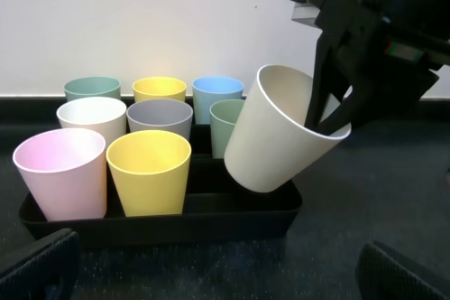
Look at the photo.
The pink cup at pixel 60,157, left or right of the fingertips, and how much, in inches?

6.0 inches to the left.

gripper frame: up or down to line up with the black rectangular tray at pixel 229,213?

Go down.

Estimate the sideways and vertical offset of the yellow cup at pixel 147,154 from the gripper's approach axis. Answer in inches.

It's 2.7 inches to the left and 1.9 inches down in the gripper's frame.

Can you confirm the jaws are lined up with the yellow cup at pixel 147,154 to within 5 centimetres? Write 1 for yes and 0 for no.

0

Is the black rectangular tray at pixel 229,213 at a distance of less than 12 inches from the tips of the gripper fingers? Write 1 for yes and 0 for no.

1

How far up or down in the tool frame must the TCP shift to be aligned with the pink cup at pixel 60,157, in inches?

For the arm to point straight at the pink cup at pixel 60,157, its up/down shift in the gripper's own frame is 1.9 inches down.

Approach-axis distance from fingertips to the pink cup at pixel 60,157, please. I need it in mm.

About 177 millimetres, forward only.

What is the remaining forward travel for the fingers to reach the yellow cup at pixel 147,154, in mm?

194 millimetres forward.

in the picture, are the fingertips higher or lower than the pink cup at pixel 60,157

The fingertips are lower in the picture.

